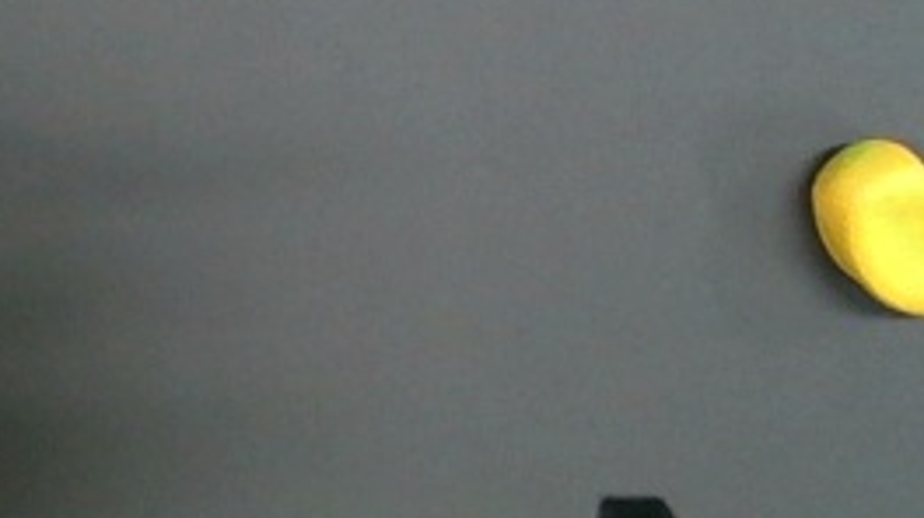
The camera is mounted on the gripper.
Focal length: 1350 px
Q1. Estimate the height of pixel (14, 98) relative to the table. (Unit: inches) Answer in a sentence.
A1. It's 0.0 inches up.

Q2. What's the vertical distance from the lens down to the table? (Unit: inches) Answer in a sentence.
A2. The camera is at 22.6 inches.

